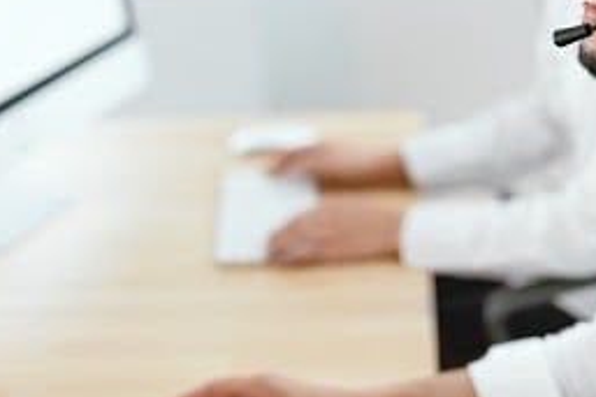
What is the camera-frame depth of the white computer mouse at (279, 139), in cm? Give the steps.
Edges: (227, 141), (320, 132)
Real size parallel to the image plane ≈ 11.9 cm
Size in the image = √((320 − 227)² + (141 − 132)²) = 93 px
Focal length ≈ 1350 px
Distance from the camera = focal length × real size / size in the image = 1350 × 11.9 / 93 = 172.7 cm
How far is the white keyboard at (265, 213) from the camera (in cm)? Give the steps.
Edges: (218, 199), (319, 199)
Real size parallel to the image plane ≈ 11.8 cm
Size in the image = 319 − 218 = 101 px
Distance from the camera = focal length × real size / size in the image = 1350 × 11.8 / 101 = 157.7 cm
